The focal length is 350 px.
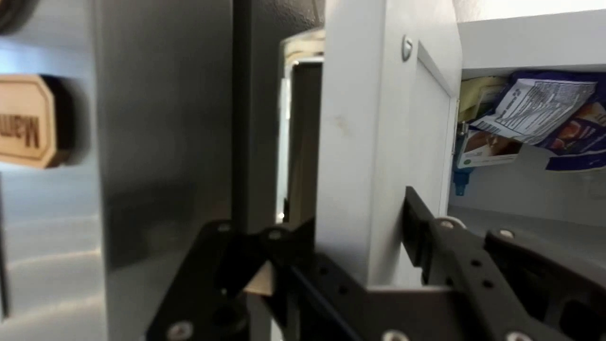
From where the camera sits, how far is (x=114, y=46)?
121mm

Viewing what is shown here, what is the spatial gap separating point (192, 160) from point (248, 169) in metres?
0.031

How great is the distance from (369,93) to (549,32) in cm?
40.5

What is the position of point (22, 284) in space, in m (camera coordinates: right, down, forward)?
(-0.121, 0.049, 0.149)

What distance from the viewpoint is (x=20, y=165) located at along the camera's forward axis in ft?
0.421

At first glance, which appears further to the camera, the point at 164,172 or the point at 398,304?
the point at 164,172

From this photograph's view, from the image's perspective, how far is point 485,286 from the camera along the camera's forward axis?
0.288ft

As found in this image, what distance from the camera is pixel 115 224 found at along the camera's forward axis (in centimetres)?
13.1

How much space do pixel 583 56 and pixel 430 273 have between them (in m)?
0.395

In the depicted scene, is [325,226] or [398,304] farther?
[325,226]

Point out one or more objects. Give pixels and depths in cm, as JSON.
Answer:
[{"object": "small box", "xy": [493, 147], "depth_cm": 59.3}, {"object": "wooden sign", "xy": [23, 120], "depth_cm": 12.4}, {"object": "cupboard", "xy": [535, 199], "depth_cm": 62.0}, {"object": "shiny fridge", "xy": [161, 142], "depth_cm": 14.0}, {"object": "purple bag", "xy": [564, 114], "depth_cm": 46.5}, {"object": "blue bottle", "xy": [461, 183], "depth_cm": 65.0}]

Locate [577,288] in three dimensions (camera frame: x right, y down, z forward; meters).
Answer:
(0.075, 0.032, 0.096)

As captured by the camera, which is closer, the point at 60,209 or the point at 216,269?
the point at 216,269

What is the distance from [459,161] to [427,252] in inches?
21.43

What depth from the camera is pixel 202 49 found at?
15.2 cm

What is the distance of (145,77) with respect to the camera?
0.131 meters

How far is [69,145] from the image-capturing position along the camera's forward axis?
4.86 inches

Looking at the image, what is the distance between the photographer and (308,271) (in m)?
0.103
